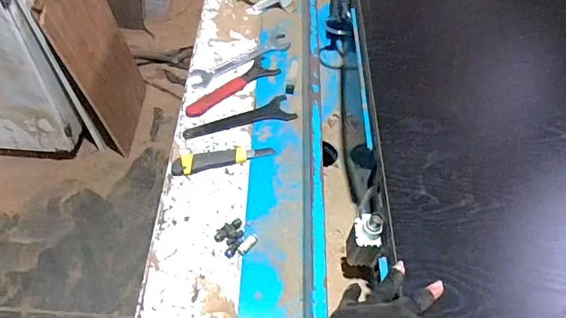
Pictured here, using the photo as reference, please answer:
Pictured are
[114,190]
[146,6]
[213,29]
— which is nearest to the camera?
[213,29]

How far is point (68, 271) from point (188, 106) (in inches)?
34.19

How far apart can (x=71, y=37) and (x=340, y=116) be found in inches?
33.93

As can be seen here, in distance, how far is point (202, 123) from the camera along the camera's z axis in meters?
0.927

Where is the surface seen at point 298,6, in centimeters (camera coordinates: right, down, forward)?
(4.1, -40.3, 116.2)

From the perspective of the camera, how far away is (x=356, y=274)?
79.6cm

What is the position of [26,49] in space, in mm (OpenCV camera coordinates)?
(-734, -313, 1257)

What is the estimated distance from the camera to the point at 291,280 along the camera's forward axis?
0.734m

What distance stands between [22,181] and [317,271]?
1438 millimetres

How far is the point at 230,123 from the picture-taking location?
93.1cm

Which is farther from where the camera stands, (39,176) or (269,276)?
(39,176)

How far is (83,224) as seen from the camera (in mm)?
1550

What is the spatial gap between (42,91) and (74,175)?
38.3cm

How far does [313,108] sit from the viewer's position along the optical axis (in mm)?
802

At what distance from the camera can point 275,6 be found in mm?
1152

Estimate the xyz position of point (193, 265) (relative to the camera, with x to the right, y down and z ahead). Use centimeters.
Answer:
(-15.2, 18.0, 74.6)

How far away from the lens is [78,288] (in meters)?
1.433

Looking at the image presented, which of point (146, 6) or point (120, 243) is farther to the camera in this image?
point (146, 6)

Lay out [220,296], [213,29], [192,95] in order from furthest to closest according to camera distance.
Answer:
1. [213,29]
2. [192,95]
3. [220,296]

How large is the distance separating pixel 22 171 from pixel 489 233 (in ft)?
5.358

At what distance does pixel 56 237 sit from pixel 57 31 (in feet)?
2.285

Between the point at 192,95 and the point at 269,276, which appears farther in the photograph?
the point at 192,95

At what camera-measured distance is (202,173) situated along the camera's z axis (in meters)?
0.848
